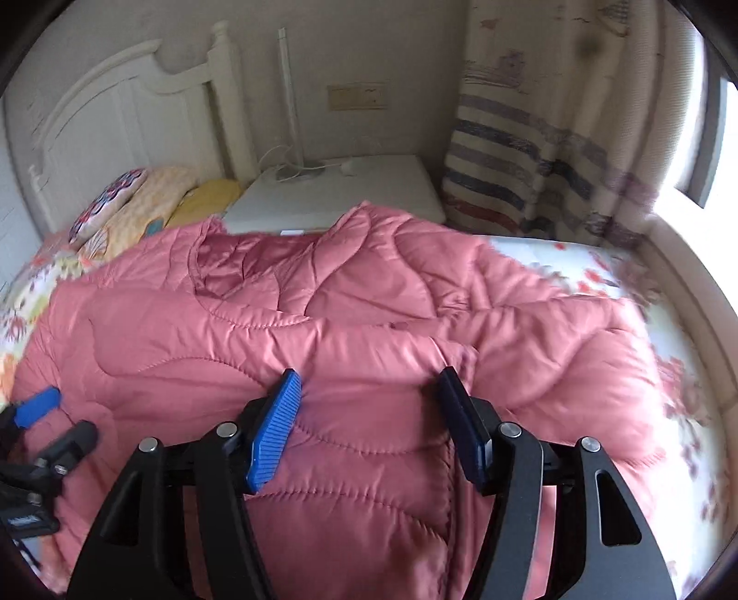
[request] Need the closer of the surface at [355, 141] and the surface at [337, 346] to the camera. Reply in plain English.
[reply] The surface at [337, 346] is nearer the lens.
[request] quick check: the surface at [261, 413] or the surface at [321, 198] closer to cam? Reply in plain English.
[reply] I'd say the surface at [261, 413].
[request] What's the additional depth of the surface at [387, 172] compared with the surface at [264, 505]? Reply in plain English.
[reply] About 62.8 cm.
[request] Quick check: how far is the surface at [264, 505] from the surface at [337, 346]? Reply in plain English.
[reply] About 6.9 cm, straight-line.
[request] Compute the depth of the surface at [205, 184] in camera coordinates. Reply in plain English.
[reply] Close to 75.9 cm.
